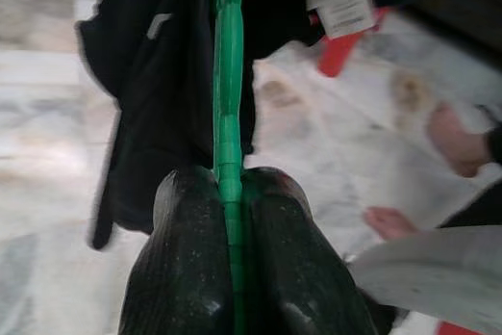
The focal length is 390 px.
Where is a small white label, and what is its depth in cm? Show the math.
Position in the image: (344, 4)
Opposite edges: (318, 10), (372, 3)
Apparent span = sqrt((372 - 318)**2 + (10 - 3)**2) = 54 px
True span ~ 2.7 cm
Distance from the camera = focal length * true span / apparent span = 390 * 2.7 / 54 = 19.5 cm
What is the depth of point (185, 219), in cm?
6.6
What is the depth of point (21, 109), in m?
1.01
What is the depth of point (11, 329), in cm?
78.0
